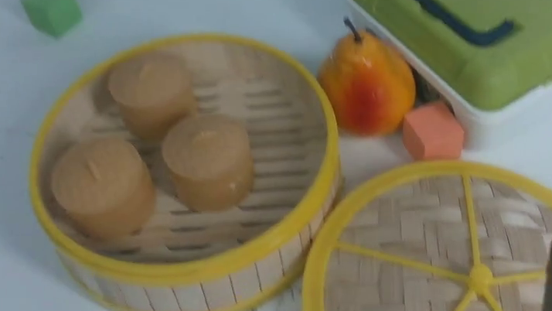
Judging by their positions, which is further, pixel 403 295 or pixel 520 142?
pixel 520 142

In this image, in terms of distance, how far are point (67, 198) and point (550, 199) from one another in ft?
1.08

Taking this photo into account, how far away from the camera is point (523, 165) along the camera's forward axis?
0.54 meters

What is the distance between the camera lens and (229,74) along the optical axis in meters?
0.57

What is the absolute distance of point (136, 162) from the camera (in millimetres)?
478

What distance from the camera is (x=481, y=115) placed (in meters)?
0.50

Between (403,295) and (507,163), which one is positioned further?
(507,163)

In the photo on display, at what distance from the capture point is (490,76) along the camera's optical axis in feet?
1.60

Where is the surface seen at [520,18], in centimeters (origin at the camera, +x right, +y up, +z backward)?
(18.2, 10.1, -51.1)

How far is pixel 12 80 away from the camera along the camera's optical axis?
651 mm

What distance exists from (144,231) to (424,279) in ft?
0.62

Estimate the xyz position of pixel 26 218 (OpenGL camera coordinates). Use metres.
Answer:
(-0.194, -0.049, -0.561)

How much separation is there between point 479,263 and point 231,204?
17.1 centimetres

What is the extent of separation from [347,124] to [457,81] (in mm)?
96

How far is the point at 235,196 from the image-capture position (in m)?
0.49

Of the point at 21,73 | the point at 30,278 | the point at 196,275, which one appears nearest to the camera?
the point at 196,275

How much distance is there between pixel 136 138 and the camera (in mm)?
535

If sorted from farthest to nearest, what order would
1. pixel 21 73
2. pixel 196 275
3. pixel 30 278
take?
pixel 21 73 → pixel 30 278 → pixel 196 275

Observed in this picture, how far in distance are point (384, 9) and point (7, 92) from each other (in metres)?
0.35

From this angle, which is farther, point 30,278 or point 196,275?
point 30,278

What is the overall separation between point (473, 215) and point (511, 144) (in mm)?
109

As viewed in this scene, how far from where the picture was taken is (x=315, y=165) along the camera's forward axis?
0.51 meters

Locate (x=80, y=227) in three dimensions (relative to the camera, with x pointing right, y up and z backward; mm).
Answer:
(-130, -47, -477)
